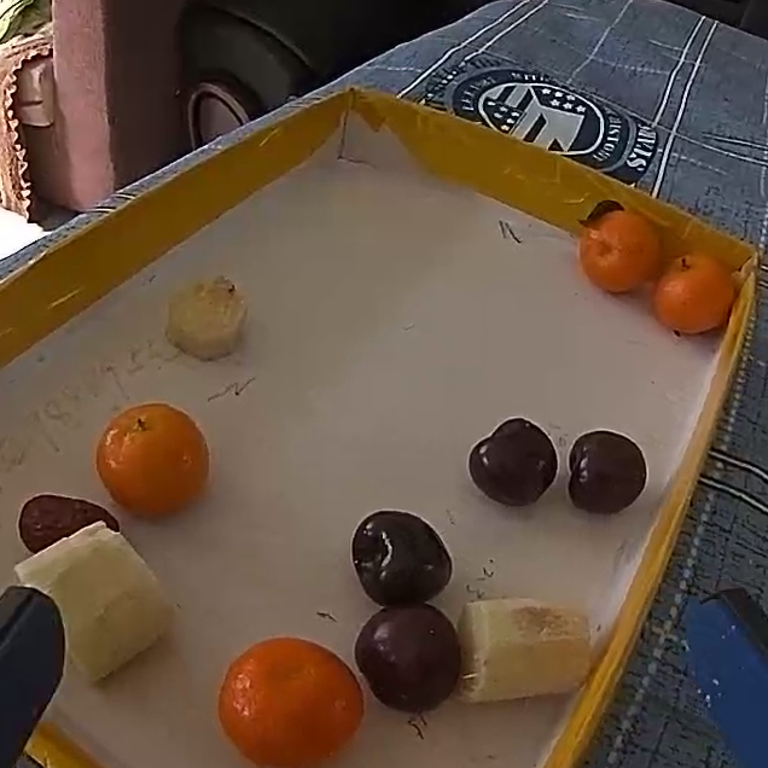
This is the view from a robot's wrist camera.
Q1. If I drag the pale cut chunk straight away from the small reddish-brown fruit near (57, 521), which way does it move in the image, left or right? Return JSON.
A1. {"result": "right"}

Q2. Suppose a calibration error shifted a marker from the dark plum to the small reddish-brown fruit near (57, 521). In which direction is the shift, right or left? Return JSON.
A2. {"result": "left"}

Q3. Assuming x increases rightward, does the orange near (151, 460) have a smaller x-coordinate than the image's centre pixel? Return JSON.
A3. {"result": "yes"}

Q4. If the photo were a map with north at the top, would the pale cut chunk be south of the orange near (151, 460)? Return JSON.
A4. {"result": "yes"}

Q5. If you cropped rows off the bottom of the photo one at a time, which of the pale cut chunk or the orange near (151, 460) would disappear first? Return JSON.
A5. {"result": "the pale cut chunk"}

Q6. To check whether a tray fits between them, you run a ruler from the orange near (151, 460) toward the pale cut chunk. Which way in the picture does it point, left or right? Return JSON.
A6. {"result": "right"}

